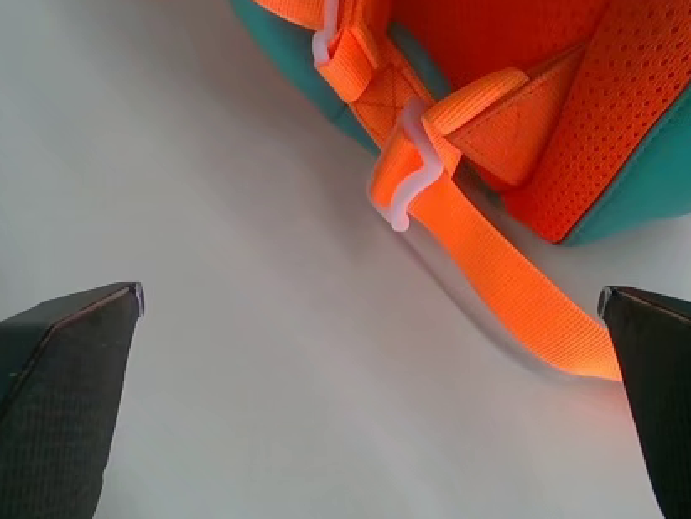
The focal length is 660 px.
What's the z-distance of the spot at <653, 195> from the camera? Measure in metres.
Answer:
Roughly 0.162 m
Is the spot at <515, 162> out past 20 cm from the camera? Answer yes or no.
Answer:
No
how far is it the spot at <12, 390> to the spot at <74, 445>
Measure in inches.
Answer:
Roughly 0.6 in
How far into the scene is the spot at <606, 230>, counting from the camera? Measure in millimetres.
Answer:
Roughly 179 mm
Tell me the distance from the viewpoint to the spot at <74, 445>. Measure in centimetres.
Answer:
Roughly 7.7 cm
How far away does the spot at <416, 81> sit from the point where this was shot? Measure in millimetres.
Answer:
Roughly 172 mm
